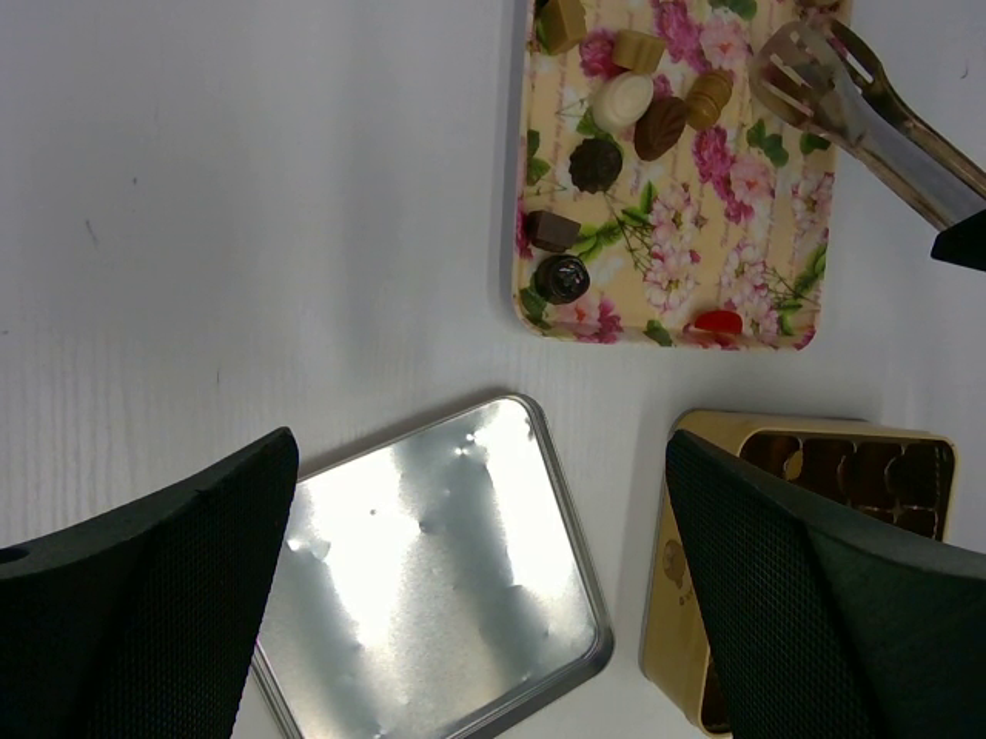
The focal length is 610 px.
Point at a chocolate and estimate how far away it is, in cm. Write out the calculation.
Location: (596, 157)
Edge pixels: (595, 139), (595, 191)
Span in the image = 191 - 139 = 52 px
Physical span ≈ 2.8 cm
Depth = focal length · physical span / span in the image = 610 · 2.8 / 52 = 32.8 cm
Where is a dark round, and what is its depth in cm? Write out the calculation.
Location: (563, 276)
Edge pixels: (535, 280), (589, 280)
Span in the image = 589 - 535 = 54 px
Physical span ≈ 2.9 cm
Depth = focal length · physical span / span in the image = 610 · 2.9 / 54 = 32.8 cm
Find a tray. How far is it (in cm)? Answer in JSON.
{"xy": [710, 227], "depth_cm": 36.4}
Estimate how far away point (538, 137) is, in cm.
32.2
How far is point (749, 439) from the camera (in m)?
0.338
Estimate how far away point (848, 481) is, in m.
0.369
